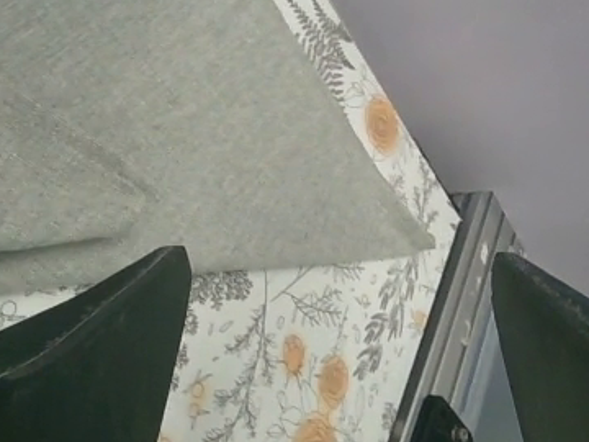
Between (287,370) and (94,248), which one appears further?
(287,370)

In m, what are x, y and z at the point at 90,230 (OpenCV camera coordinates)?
(-0.075, 0.003, 0.246)

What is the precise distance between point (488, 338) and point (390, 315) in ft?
0.506

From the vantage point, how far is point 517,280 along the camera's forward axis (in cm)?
12.5

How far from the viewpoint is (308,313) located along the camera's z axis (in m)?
0.367

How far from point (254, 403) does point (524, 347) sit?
230mm

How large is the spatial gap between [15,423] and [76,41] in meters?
0.223

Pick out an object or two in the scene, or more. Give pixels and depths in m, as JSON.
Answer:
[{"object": "napkin", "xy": [31, 33], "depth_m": 0.254}]

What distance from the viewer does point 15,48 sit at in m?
0.249

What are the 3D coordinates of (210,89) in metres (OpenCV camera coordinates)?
(-0.042, -0.066, 0.323)

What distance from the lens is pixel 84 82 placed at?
0.885 feet

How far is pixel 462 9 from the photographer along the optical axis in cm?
41.6

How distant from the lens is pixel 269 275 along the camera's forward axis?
34.6 cm

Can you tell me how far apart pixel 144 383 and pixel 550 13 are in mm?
371

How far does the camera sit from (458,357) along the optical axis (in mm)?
500

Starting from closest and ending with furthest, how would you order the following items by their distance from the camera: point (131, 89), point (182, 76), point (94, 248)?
point (94, 248)
point (131, 89)
point (182, 76)

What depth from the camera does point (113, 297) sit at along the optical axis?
0.111 meters

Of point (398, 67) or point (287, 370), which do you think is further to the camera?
point (398, 67)
